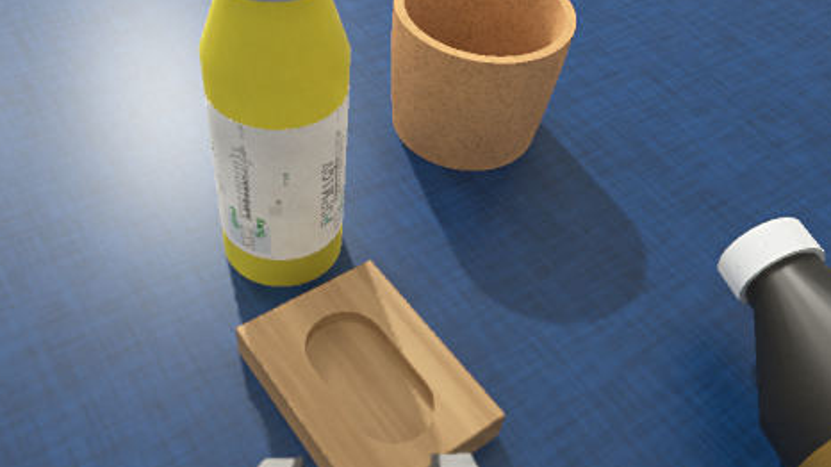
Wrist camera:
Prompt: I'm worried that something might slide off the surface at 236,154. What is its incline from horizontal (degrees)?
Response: 90

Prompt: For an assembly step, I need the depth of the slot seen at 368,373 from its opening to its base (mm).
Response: 6

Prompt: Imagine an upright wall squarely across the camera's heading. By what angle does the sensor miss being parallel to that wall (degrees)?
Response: 49

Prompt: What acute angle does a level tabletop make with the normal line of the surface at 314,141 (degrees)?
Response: 0

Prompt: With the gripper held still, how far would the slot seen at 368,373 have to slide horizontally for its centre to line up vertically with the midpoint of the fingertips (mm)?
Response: 71

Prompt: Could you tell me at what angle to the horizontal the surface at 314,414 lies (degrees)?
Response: 0

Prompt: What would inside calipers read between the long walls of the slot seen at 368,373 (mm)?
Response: 26

